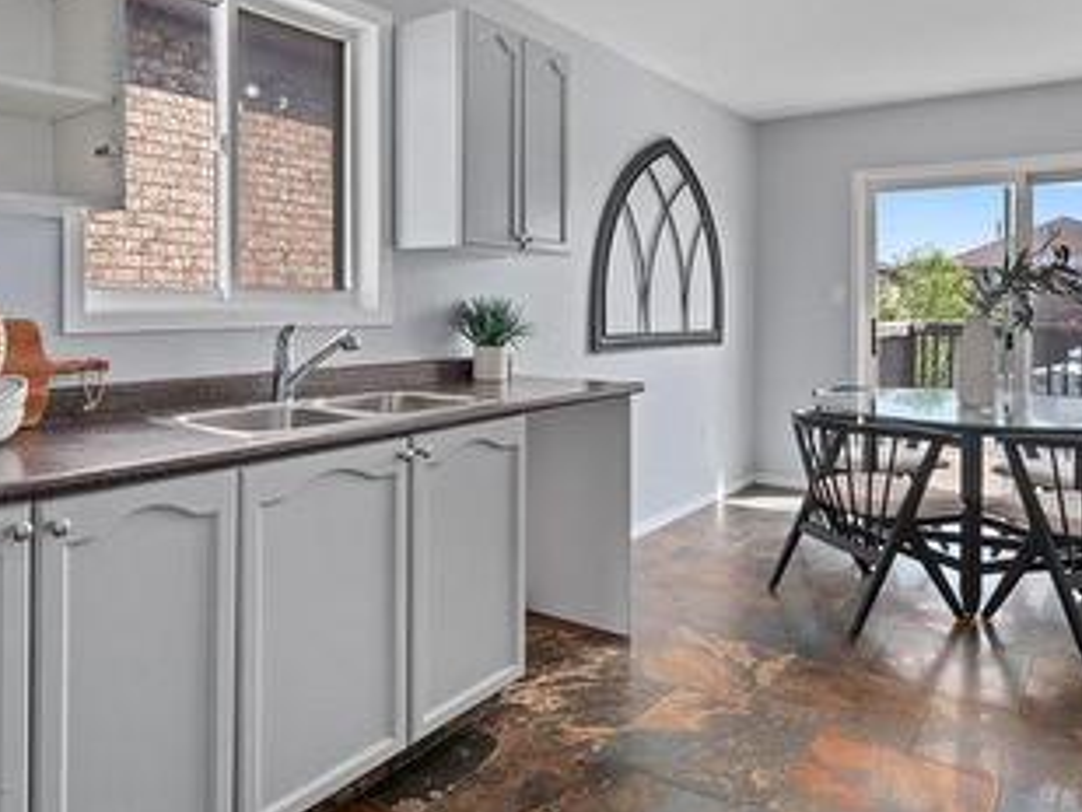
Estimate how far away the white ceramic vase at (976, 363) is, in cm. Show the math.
Endpoints: (976, 317), (976, 409)
True span ≈ 36.7 cm
Apparent span = 409 − 317 = 92 px
Focal length ≈ 780 px
Distance = focal length × true span / apparent span = 780 × 36.7 / 92 = 311.2 cm
